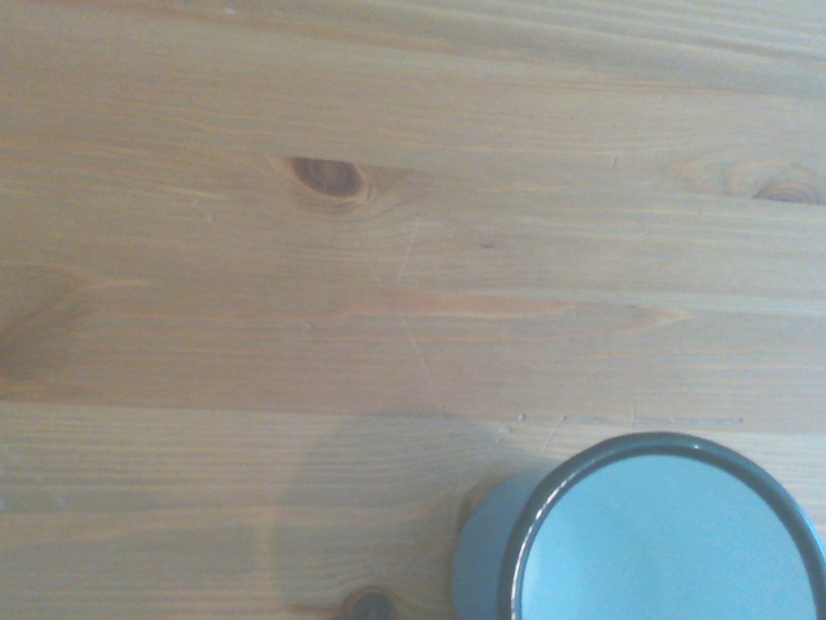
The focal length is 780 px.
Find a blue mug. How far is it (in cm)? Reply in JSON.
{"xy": [654, 526], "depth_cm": 20.8}
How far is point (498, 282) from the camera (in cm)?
28.9
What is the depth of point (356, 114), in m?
0.291
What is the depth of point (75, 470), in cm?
25.1
